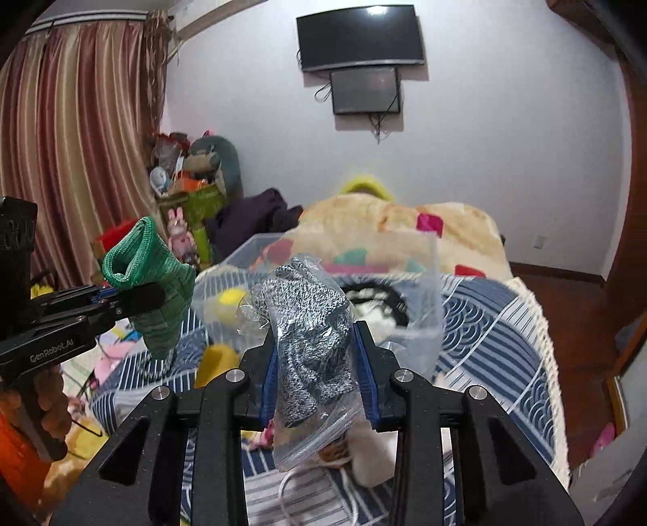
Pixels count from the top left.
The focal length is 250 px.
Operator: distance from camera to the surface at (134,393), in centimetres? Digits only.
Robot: 22.0
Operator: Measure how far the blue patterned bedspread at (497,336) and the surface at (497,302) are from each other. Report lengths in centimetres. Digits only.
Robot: 5.0
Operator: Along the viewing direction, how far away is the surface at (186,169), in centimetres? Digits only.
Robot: 156.5
